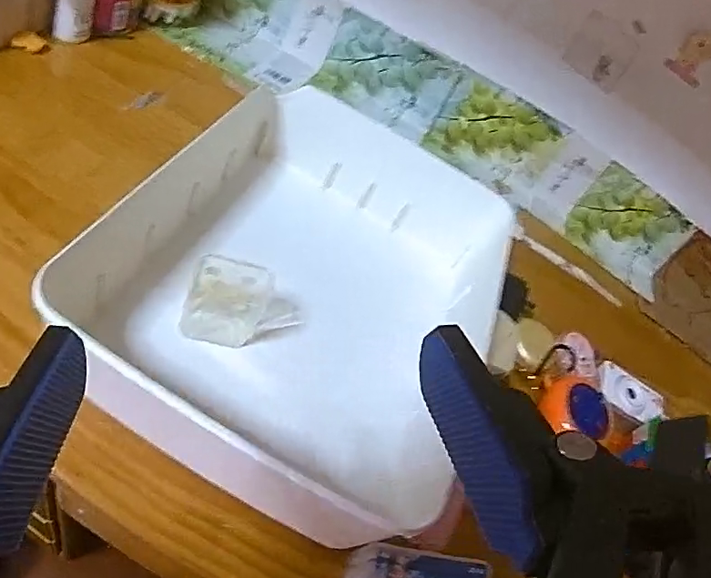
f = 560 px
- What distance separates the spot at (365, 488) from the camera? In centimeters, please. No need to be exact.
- Estimated at 36 cm.
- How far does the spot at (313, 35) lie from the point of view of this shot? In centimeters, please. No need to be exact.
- Approximately 63 cm.
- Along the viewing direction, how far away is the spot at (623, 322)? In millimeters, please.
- 598 mm from the camera.
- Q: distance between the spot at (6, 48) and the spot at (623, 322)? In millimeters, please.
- Best guess: 741 mm.
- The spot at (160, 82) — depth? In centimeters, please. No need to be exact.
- 52 cm or so.
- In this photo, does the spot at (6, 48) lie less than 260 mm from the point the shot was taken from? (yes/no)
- No
